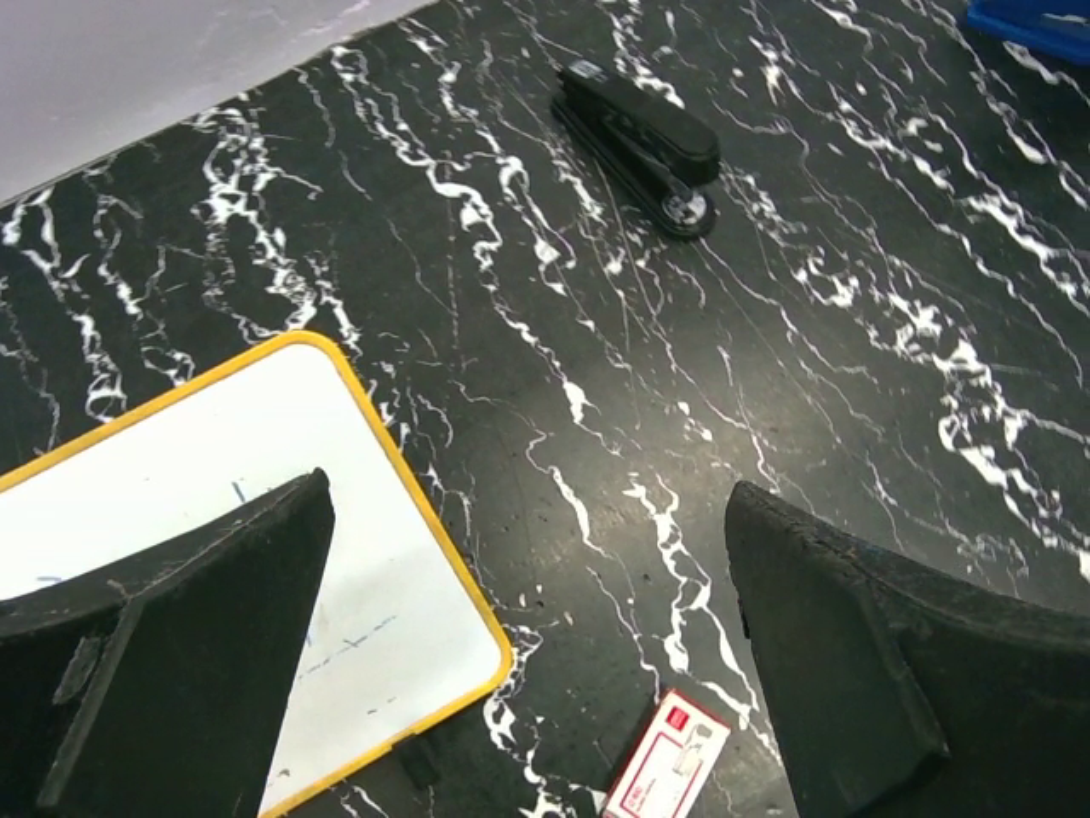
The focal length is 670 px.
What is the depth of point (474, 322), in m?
0.45
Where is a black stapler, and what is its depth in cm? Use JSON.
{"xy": [644, 145], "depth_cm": 43.4}
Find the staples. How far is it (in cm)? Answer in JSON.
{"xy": [668, 767], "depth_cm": 34.5}
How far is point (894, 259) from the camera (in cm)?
44.5
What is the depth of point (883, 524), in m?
0.39
